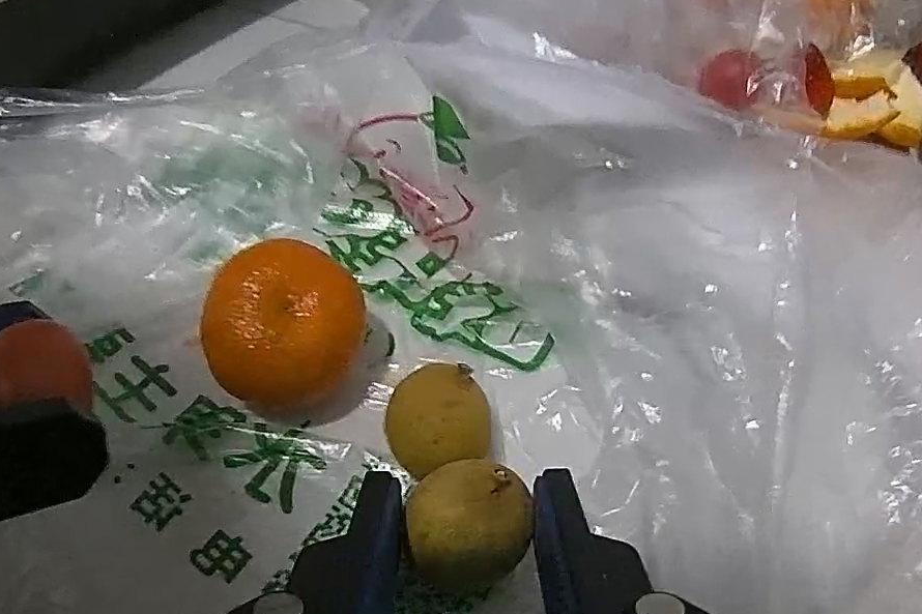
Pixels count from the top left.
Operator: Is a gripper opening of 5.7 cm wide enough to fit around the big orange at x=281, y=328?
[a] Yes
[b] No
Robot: [a]
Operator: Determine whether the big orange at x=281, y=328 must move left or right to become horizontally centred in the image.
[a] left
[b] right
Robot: [b]
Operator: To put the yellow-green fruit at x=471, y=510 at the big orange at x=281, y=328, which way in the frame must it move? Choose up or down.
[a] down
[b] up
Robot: [b]
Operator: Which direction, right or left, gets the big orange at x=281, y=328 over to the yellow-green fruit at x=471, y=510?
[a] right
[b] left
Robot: [a]
